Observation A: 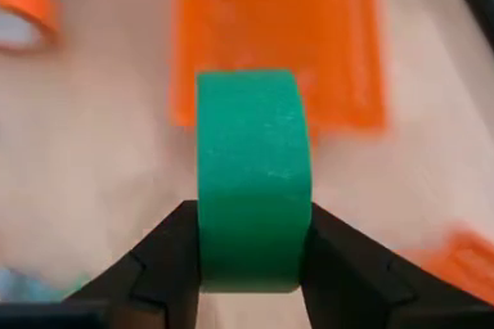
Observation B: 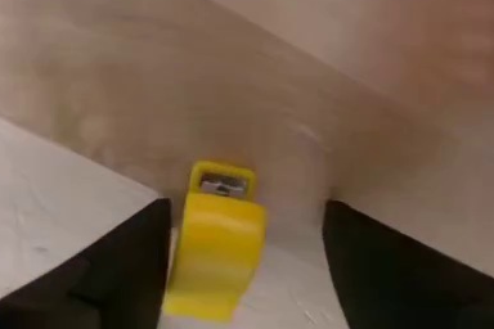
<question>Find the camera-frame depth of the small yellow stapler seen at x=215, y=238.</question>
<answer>8.8 cm</answer>
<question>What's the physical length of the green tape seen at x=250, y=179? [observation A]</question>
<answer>5.5 cm</answer>
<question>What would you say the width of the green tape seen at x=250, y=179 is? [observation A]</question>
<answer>2.5 cm</answer>
